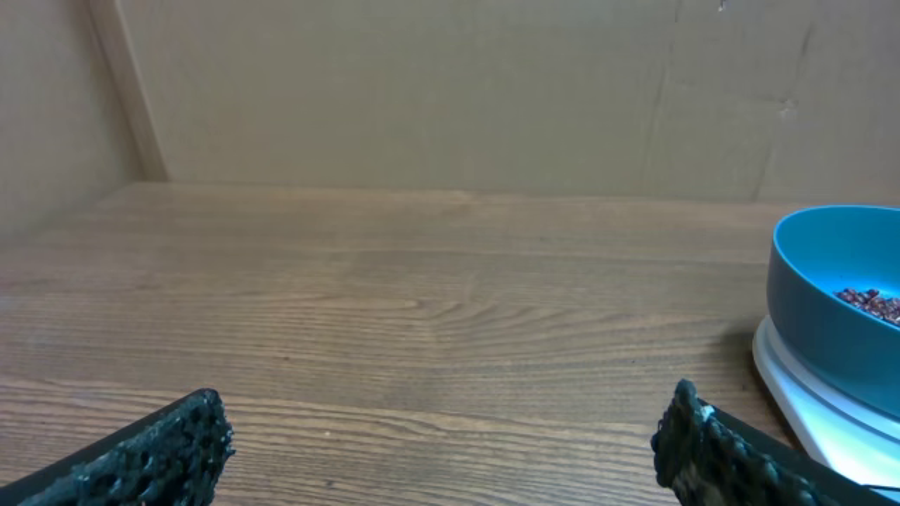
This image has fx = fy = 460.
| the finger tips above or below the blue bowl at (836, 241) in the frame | below |
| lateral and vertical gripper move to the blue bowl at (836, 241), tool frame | 28.1 cm to the right, 6.5 cm down |
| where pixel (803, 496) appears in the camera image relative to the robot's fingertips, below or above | below |
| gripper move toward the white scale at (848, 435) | 22.6 cm to the right, 13.3 cm down, 11.6 cm forward |
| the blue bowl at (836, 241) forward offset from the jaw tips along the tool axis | 23.2 cm |
